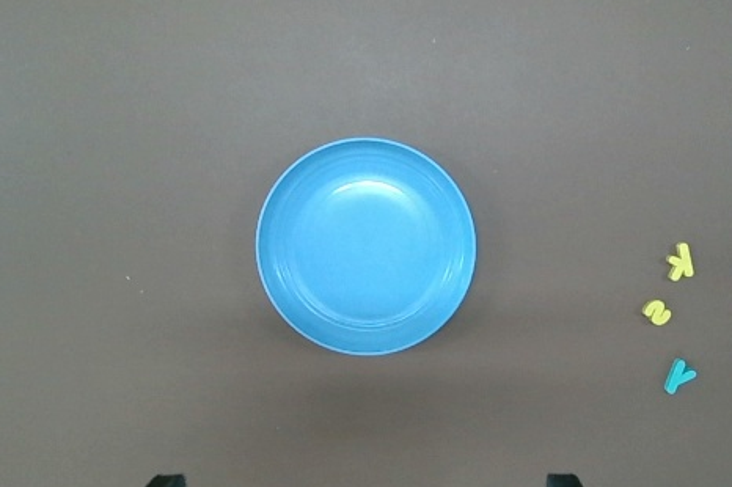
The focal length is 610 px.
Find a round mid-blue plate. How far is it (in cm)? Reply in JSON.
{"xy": [365, 234], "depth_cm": 56.4}
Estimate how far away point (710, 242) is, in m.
0.58
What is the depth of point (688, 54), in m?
0.56
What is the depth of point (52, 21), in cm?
54.3
